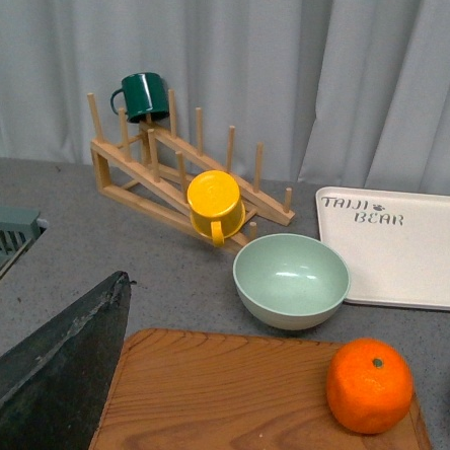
> In a left-right flipped copy of this image, is the gripper to the right or left of the orange at (369, 388)?
right
> To tow the orange at (369, 388) further from the centre of the photo, which side of it should the rope be tied to, left or right?
right
